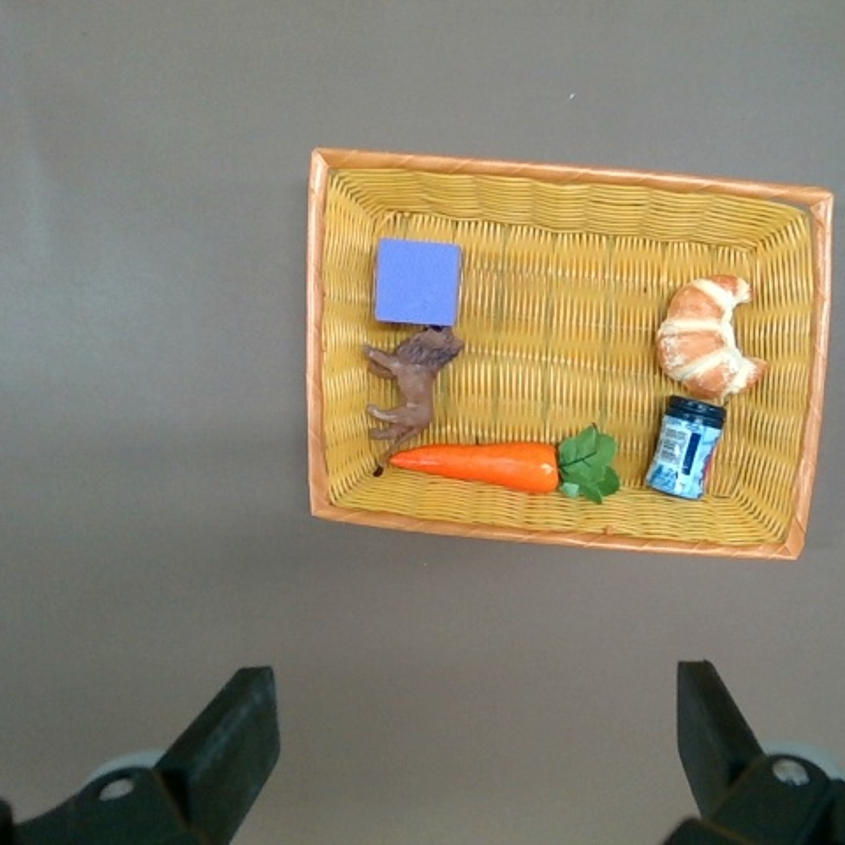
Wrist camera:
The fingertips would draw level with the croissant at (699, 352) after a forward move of 37.6 centimeters.
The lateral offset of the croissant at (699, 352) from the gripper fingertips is 15.0 centimeters to the right.
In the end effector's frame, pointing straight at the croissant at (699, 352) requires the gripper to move up.
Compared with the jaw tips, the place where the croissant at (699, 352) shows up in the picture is higher.
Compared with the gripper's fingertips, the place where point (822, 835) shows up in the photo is lower.
